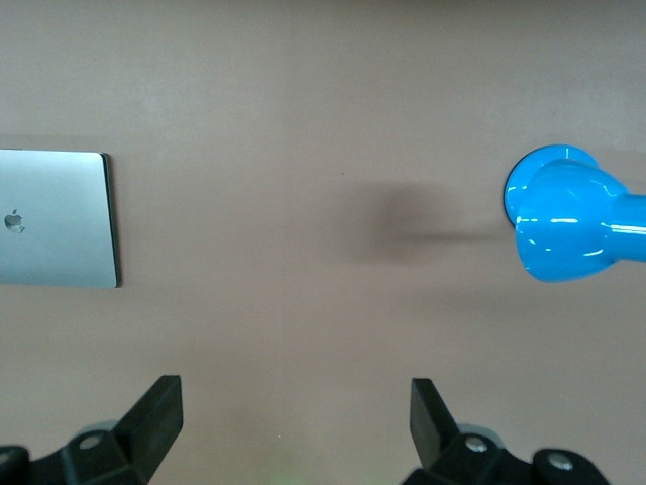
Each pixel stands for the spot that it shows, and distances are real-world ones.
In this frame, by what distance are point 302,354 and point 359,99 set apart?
0.407 meters

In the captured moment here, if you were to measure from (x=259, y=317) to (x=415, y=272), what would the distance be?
0.258 meters

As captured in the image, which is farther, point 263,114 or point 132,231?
point 132,231

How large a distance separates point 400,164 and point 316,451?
512mm

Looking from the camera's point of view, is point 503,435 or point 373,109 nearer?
point 373,109

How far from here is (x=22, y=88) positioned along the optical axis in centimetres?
56.4

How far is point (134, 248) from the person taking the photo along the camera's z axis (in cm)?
61.2

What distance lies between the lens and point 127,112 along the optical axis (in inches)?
22.32

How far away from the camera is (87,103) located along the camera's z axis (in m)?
0.566

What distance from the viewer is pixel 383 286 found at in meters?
0.616

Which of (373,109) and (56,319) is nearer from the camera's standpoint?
(373,109)

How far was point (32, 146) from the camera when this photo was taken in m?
0.581

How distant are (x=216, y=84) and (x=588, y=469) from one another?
1.915ft

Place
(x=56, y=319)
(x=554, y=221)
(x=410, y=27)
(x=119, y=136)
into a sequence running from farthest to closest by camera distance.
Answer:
(x=56, y=319) → (x=119, y=136) → (x=410, y=27) → (x=554, y=221)

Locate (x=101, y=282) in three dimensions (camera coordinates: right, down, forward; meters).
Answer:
(-0.357, 0.061, 0.618)

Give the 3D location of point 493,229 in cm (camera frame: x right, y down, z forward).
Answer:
(25.5, -2.2, 59.2)

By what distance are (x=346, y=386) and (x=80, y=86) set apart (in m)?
0.618

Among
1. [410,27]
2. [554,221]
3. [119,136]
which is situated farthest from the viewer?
[119,136]

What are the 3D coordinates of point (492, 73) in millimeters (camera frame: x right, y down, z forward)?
(233, -239, 543)

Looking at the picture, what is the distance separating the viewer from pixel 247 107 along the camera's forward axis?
1.841 feet

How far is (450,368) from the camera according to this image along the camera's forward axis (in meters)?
0.644

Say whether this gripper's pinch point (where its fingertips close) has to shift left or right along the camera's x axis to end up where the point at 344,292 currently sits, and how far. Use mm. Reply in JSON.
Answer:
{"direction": "right", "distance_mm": 41}

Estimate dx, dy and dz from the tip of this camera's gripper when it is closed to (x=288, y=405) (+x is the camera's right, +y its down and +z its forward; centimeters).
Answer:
(-5.3, 21.7, 50.4)

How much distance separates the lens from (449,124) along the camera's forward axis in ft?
1.835

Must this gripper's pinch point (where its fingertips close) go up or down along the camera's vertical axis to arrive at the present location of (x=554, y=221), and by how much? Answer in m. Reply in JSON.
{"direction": "up", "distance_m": 0.079}

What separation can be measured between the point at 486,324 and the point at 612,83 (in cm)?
39.1

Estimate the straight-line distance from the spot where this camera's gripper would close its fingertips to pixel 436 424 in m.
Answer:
0.066
